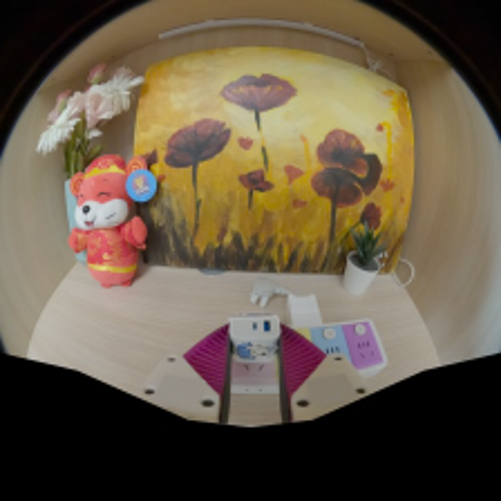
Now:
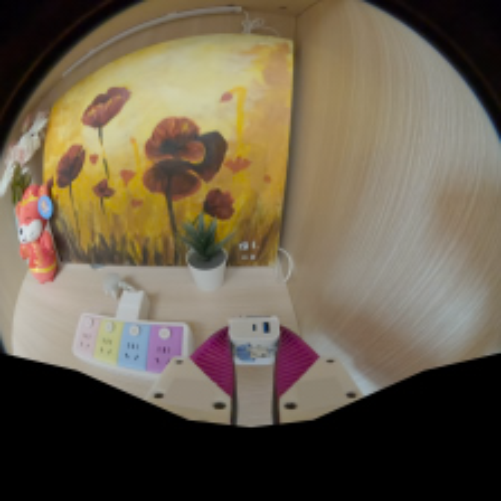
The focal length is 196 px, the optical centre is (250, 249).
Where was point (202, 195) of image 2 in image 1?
[361, 206]
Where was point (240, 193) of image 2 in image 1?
[386, 209]
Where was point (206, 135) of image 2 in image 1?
[369, 155]
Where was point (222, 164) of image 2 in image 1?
[378, 182]
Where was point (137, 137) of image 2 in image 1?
[308, 137]
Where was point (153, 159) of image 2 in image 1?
[324, 164]
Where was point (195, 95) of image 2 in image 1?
[359, 117]
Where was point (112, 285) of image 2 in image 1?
[268, 290]
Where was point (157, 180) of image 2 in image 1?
[326, 184]
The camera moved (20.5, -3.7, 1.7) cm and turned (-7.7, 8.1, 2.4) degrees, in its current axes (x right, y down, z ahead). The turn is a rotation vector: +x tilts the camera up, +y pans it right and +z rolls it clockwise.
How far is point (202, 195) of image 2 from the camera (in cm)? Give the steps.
Match in image 1: (361, 206)
Lens distortion: too large to triangulate
Depth ~ 26.7 cm
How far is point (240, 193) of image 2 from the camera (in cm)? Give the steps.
Match in image 1: (386, 209)
Lens distortion: too large to triangulate
Depth ~ 27.2 cm
